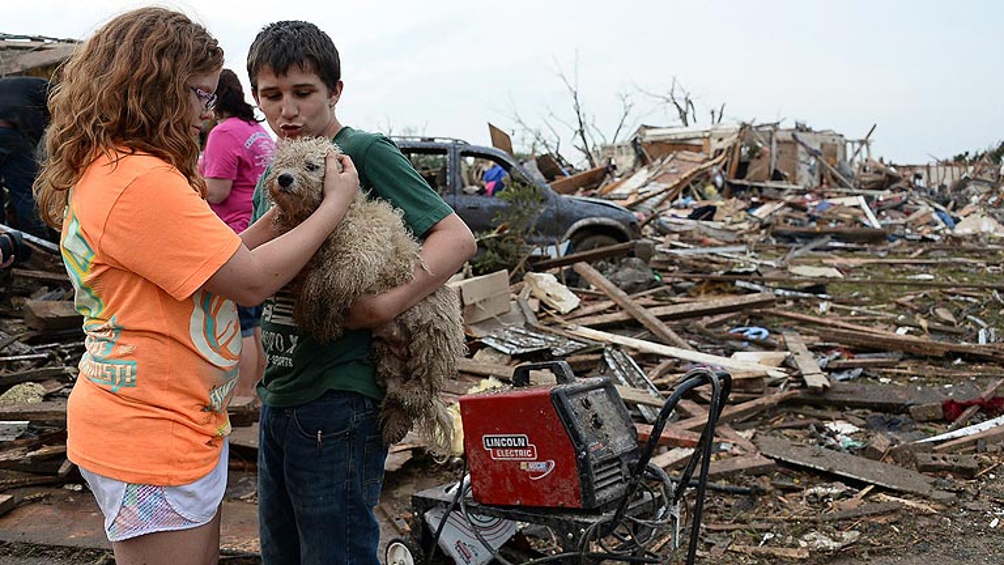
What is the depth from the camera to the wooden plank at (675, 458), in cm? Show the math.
Edge pixels: (655, 464), (693, 448)
Real span across the view: about 28.0 cm
Apparent span = sqrt((693 - 655)^2 + (464 - 448)^2) = 41 px
Focal length: about 800 px
Distance from the camera = focal length * real span / apparent span = 800 * 28.0 / 41 = 546.3 cm
